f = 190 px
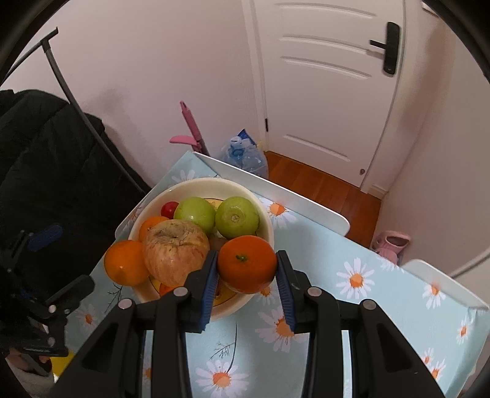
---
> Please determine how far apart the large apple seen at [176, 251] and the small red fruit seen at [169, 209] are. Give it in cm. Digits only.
11.6
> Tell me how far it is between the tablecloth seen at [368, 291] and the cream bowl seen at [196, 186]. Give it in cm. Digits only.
28.0
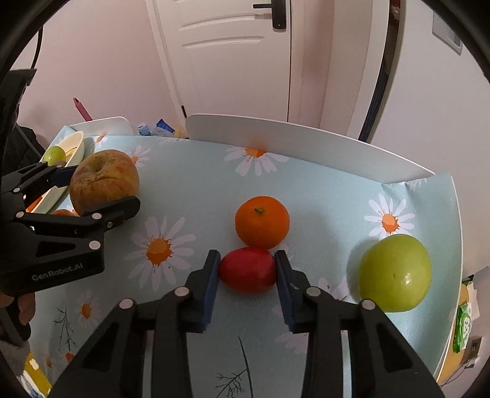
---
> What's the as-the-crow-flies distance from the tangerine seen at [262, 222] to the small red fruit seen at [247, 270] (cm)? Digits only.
3.0
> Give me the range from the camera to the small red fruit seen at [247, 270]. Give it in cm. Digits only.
10.3
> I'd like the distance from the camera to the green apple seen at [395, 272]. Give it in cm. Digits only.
7.2
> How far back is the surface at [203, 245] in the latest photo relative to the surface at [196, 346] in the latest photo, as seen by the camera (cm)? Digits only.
4.0
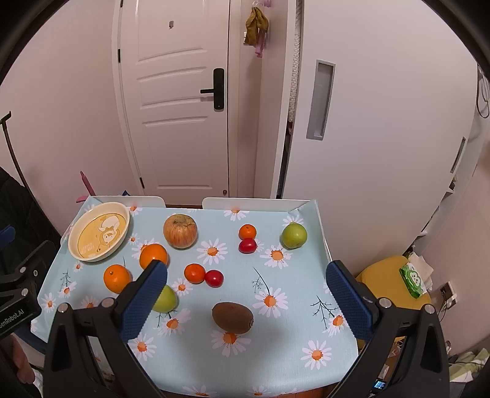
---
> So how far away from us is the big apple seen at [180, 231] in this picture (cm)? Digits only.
34.0
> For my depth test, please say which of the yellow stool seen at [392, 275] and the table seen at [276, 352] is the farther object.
yellow stool
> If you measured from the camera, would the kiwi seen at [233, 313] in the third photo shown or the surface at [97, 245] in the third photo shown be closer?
kiwi seen at [233, 313] in the third photo shown
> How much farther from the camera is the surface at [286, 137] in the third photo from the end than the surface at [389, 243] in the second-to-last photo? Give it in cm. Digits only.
114.0
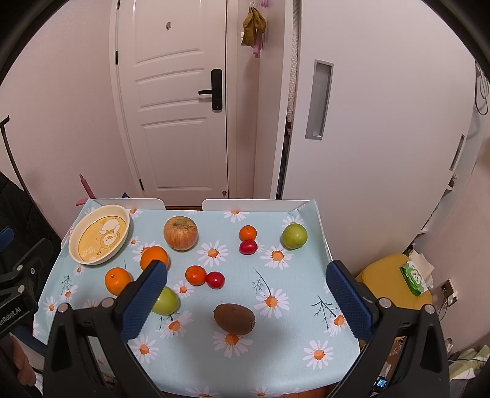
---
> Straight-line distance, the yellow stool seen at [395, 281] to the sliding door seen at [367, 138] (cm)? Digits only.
67.4
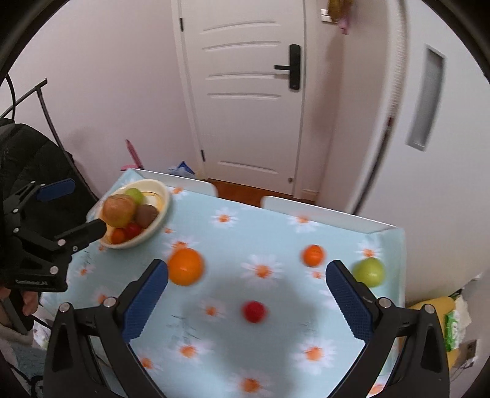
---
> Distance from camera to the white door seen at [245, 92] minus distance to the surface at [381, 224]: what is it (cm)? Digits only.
70.5
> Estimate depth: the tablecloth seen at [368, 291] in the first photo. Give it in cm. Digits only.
18.1
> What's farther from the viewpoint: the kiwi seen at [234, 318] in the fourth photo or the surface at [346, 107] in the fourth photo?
surface at [346, 107] in the fourth photo
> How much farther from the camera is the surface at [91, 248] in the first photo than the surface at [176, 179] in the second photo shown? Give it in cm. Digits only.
15.2
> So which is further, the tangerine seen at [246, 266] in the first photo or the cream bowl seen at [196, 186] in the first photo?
cream bowl
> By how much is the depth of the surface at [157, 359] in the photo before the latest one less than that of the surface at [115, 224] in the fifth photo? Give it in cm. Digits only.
8.9
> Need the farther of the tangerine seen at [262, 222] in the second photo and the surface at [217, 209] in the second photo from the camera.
surface at [217, 209] in the second photo
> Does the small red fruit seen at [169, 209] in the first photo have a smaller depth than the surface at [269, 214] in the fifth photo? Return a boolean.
True
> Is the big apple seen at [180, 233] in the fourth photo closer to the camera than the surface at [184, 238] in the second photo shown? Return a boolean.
False
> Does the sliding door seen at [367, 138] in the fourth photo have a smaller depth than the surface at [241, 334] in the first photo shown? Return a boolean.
False
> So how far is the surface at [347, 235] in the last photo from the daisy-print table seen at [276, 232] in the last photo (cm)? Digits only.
13.8
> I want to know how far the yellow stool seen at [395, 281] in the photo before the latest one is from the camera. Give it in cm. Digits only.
61.2
